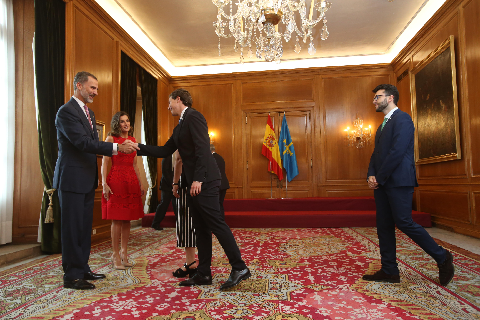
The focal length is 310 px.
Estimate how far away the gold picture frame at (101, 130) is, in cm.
503.5
